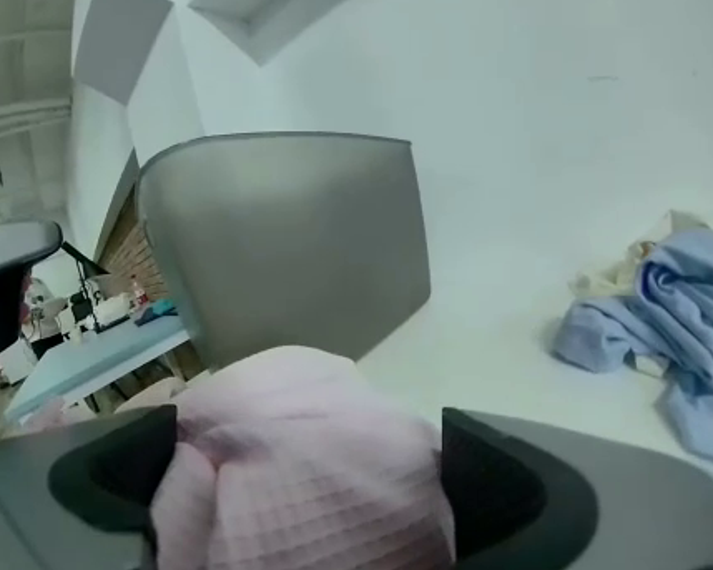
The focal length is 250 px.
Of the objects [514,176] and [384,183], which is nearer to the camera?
[384,183]

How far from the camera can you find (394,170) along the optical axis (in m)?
0.304

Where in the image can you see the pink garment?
(304,535)

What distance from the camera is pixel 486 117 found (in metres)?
0.329

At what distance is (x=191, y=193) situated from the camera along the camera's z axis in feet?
0.443

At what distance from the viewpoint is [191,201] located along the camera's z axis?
13.6 cm

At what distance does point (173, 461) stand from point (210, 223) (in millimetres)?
140

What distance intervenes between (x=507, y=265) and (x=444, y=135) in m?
0.224

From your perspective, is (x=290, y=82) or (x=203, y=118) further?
(x=290, y=82)

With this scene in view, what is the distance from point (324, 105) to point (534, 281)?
0.479 metres

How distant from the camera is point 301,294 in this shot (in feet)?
0.682

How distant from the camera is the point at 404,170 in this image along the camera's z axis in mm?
322

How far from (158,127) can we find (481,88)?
0.637 metres

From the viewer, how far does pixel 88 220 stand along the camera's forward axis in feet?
4.669

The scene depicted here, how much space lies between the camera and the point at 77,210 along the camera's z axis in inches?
68.65

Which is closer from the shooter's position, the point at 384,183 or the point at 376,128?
the point at 384,183

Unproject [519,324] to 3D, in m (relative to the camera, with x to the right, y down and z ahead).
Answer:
(0.283, 0.066, 0.412)

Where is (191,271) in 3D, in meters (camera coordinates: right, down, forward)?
(-0.106, -0.010, 0.141)

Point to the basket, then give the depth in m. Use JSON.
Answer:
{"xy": [286, 235], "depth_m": 0.192}
